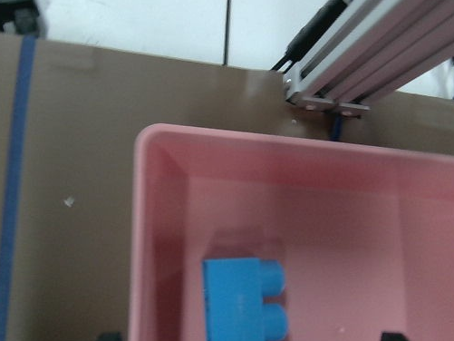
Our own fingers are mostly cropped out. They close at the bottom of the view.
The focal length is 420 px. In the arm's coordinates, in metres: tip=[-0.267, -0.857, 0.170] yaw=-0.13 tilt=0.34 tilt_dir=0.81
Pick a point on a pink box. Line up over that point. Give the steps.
Pink box: pixel (389, 239)
Where the gripper would land: (196, 298)
Offset right in the picture ≈ 0.165 m
Offset up in the picture ≈ 0.043 m
Picture right, in the arm's axes = (cos(yaw), sin(yaw)) = (cos(-0.13), sin(-0.13)) = (0.992, -0.130)
Picture up, in the arm's axes = (-sin(yaw), cos(yaw)) = (0.130, 0.992)
Move = offset right × picture right + offset up × picture up = 0.165 × (0.992, -0.130) + 0.043 × (0.130, 0.992) = (0.169, 0.021) m
New position = tip + move = (-0.267, -0.857) + (0.169, 0.021) = (-0.098, -0.836) m
Length of the move = √(0.169² + 0.021²) = 0.170 m
Lined up already (within 0.02 m)? 0.170 ≥ 0.02, so no
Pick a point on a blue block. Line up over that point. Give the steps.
Blue block: pixel (242, 324)
Where the gripper would land: (196, 298)
Offset right in the picture ≈ 0.027 m
Offset up in the picture ≈ -0.016 m
Picture right, in the arm's axes = (cos(yaw), sin(yaw)) = (cos(-0.13), sin(-0.13)) = (0.992, -0.130)
Picture up, in the arm's axes = (-sin(yaw), cos(yaw)) = (0.130, 0.992)
Move = offset right × picture right + offset up × picture up = 0.027 × (0.992, -0.130) + (-0.016) × (0.130, 0.992) = (0.025, -0.019) m
New position = tip + move = (-0.267, -0.857) + (0.025, -0.019) = (-0.242, -0.876) m
Length of the move = √(0.025² + (-0.019)²) = 0.031 m
Lined up already (within 0.02 m)? 0.031 ≥ 0.02, so no
